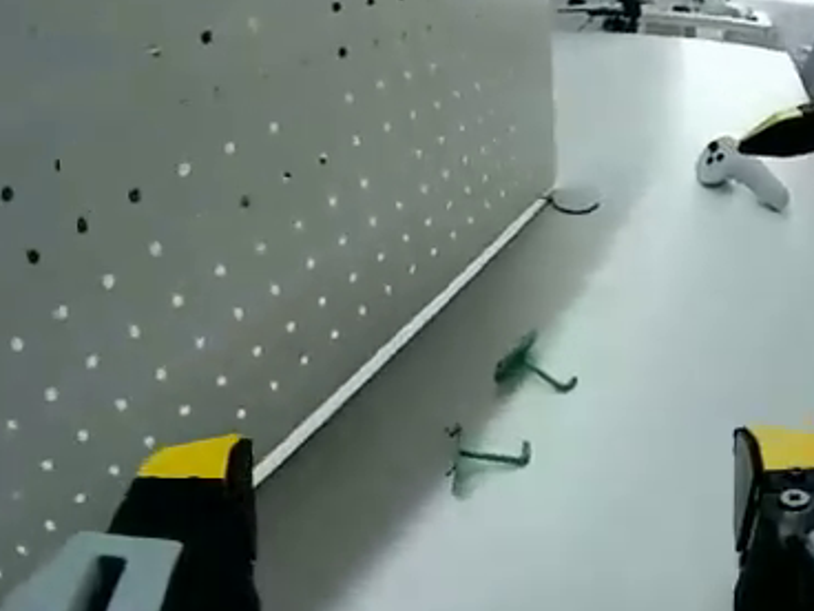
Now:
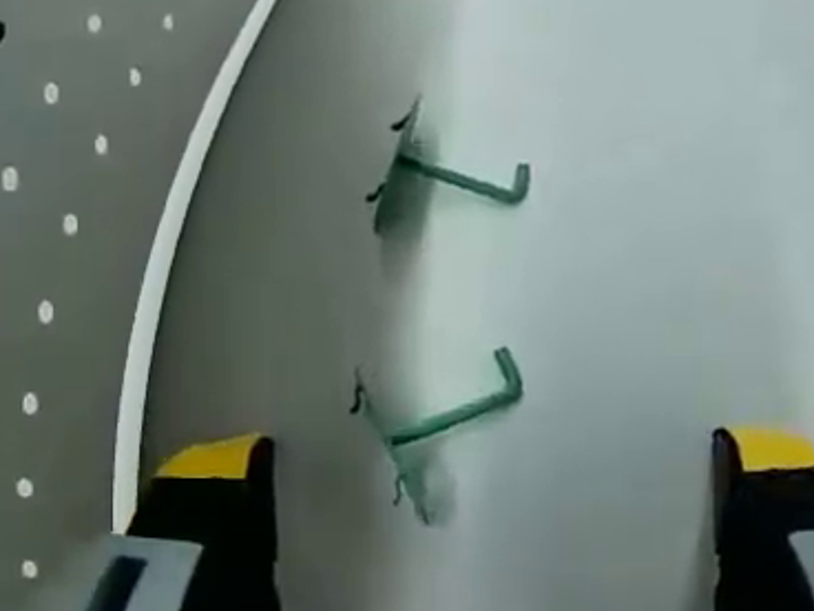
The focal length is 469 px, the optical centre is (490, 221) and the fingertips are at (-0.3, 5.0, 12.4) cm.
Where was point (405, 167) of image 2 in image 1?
[520, 361]
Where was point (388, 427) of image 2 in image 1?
[461, 446]
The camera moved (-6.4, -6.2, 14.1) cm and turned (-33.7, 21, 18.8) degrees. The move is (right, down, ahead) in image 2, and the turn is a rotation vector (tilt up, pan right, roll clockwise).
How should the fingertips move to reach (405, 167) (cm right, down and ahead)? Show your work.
In image 1: (520, 361)
Lens distortion: too large to triangulate
Depth ≈ 14.9 cm
Right of the camera = (x − centre x) × depth / focal length = (405 − 490) × 14.9 / 469 = -2.7 cm
Down from the camera = (y − centre y) × depth / focal length = (167 − 221) × 14.9 / 469 = -1.7 cm
Offset = (right, down, depth) − fingertips = (-2.7, -1.7, 14.9) − (-0.3, 5.0, 12.4) = (-2.4, -6.7, 2.5) cm
If I closed now, would that point be between the fingertips? no
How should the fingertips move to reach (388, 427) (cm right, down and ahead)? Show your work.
In image 1: (461, 446)
Lens distortion: too large to triangulate
Depth ≈ 11.9 cm
Right of the camera ≈ -2.8 cm
Down from the camera ≈ 5.7 cm
Offset = (right, down, depth) − fingertips = (-2.8, 5.7, 11.9) − (-0.3, 5.0, 12.4) = (-2.5, 0.7, -0.5) cm
If I closed now, would that point be between the fingertips? maybe
